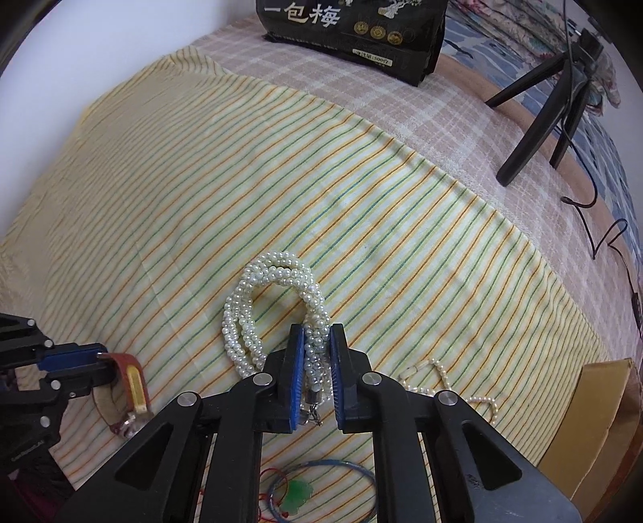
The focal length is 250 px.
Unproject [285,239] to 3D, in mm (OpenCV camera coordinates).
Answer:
(-18, -17, 143)

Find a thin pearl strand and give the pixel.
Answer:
(446, 381)

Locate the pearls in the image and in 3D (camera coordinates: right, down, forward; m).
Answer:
[277, 269], at (-0.020, 0.001, 0.126)

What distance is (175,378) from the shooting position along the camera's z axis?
12.0 cm

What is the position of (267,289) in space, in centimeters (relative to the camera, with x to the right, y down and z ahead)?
(-2.7, 1.2, 13.5)

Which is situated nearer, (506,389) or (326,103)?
(506,389)

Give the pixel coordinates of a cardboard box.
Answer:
(598, 422)

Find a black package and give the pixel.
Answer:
(354, 31)

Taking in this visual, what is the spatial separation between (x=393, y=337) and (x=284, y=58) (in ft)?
0.98

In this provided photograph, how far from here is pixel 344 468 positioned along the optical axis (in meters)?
0.11

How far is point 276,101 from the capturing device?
0.18m

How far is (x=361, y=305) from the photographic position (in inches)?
5.22

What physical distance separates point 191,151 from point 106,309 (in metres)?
0.14

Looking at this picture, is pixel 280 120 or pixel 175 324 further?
pixel 280 120

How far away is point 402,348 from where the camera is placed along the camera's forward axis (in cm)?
12.6

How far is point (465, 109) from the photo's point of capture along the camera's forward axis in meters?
0.19

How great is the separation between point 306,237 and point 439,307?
8.9 centimetres

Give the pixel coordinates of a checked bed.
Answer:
(402,112)

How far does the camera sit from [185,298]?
5.23 inches

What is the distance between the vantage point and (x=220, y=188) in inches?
6.01

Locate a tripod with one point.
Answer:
(548, 114)

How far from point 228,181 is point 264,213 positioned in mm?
38
